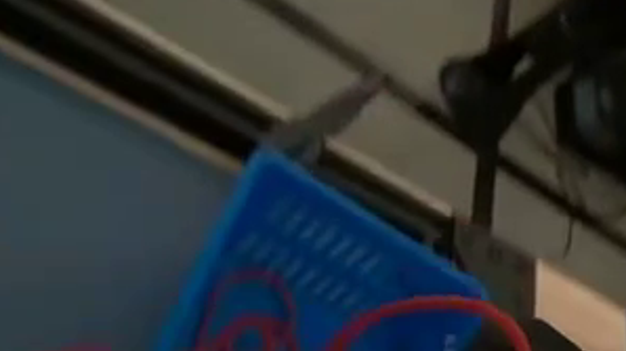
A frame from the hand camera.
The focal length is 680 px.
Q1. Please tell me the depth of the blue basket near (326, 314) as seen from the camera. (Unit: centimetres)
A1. I'd say 29.8 centimetres.

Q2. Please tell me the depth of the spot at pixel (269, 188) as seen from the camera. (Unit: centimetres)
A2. I'd say 26.0 centimetres.

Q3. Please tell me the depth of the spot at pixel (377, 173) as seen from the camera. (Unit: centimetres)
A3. I'd say 34.0 centimetres.

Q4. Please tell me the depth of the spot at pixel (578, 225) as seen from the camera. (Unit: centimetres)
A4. I'd say 189.4 centimetres.

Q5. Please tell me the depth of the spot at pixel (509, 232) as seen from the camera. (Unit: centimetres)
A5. I'd say 173.0 centimetres.

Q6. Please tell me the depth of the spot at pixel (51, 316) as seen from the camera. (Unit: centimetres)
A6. I'd say 24.9 centimetres.

